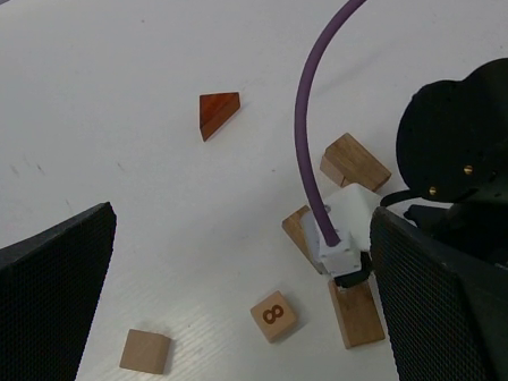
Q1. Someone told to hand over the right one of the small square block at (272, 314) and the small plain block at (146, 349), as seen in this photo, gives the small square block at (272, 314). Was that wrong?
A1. no

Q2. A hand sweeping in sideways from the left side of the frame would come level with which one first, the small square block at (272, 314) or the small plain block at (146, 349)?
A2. the small plain block

